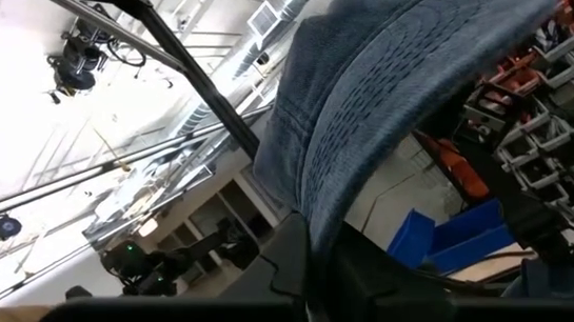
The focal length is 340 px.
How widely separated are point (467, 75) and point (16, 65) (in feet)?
10.273

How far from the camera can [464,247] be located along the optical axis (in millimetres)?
2201

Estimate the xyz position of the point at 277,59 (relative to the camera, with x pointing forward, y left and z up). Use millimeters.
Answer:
(5115, 147, 1519)

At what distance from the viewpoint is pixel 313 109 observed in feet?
0.348

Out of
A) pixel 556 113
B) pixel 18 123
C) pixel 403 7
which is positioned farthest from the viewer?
pixel 18 123

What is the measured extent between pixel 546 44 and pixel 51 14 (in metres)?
3.066

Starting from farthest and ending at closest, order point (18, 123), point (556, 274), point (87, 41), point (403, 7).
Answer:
point (18, 123) > point (87, 41) > point (556, 274) > point (403, 7)

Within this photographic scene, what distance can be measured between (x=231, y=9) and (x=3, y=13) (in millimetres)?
2130

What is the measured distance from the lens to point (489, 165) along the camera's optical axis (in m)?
0.637

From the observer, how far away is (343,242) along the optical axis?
0.081 metres

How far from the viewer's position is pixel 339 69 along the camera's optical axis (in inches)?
4.04

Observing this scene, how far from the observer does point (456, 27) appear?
83mm

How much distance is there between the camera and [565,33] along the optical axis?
6.087 feet

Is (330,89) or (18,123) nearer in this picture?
(330,89)

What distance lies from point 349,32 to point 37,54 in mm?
3079

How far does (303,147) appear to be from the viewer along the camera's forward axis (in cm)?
10.7

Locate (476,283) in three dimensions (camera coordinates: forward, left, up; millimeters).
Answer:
(724, -403, -262)

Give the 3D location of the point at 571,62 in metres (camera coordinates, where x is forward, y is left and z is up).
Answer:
(1.868, -1.529, 0.529)

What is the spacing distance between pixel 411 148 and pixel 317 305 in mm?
2915

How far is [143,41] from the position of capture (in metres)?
0.719

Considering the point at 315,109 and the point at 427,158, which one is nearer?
the point at 315,109

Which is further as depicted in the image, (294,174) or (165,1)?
(165,1)

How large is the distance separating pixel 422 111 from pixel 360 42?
35 millimetres
